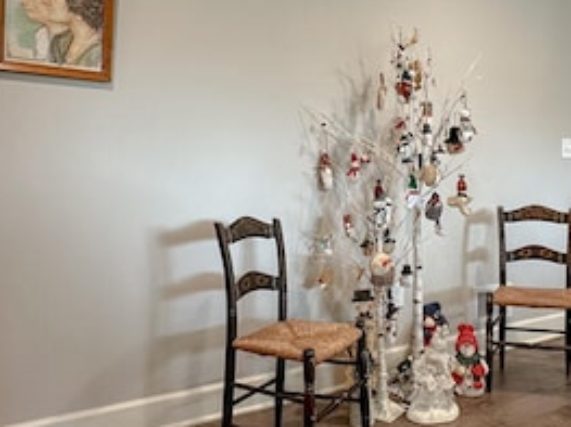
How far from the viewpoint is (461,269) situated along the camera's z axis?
9.99 feet

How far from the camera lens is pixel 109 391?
2.29m

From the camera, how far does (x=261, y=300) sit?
252cm

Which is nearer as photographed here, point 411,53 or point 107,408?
point 107,408

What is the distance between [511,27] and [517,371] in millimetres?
2013

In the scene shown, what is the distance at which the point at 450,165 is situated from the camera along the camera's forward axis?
2985 mm

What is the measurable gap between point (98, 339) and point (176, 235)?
48cm

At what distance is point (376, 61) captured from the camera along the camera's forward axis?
2.73 m

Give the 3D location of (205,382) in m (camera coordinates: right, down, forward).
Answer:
(-0.30, 0.70, 2.44)

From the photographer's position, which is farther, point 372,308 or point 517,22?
point 517,22

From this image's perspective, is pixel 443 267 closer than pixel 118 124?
No

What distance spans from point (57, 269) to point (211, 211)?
1.98 feet

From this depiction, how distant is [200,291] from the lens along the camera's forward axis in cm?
241

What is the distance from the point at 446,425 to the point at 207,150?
1.53 meters

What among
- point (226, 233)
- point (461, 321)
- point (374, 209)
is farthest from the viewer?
point (461, 321)

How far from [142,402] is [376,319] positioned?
99 centimetres

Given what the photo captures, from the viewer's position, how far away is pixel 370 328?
2360 mm

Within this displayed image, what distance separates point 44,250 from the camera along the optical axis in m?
2.16

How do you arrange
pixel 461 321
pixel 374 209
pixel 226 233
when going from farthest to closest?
pixel 461 321 → pixel 374 209 → pixel 226 233

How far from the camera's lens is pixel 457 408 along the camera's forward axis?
2393 millimetres

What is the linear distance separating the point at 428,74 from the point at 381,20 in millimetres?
409

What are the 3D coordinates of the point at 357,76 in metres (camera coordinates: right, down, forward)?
(0.38, -0.69, 2.69)

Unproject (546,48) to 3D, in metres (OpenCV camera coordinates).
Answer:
(1.68, -1.06, 3.24)
